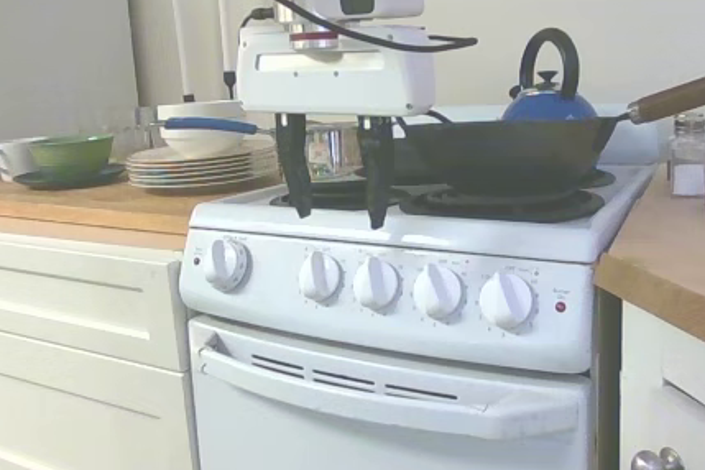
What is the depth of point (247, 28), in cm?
61.8
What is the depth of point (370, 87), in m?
0.535
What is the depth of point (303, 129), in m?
0.613
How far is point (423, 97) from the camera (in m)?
0.523
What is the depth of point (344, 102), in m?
0.552
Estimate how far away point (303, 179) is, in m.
0.617
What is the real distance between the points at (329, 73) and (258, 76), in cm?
8.3
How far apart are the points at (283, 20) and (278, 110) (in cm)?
9.5
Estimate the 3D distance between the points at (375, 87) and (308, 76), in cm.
7.2
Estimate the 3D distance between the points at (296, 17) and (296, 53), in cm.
4.9
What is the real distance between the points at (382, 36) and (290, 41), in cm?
9.7
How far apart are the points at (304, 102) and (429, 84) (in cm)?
11.7
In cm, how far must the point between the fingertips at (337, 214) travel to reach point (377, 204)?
5.0
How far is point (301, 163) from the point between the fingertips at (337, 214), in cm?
6.0
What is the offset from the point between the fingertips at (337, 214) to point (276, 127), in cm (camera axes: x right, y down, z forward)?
-5.7, -8.1, 0.8
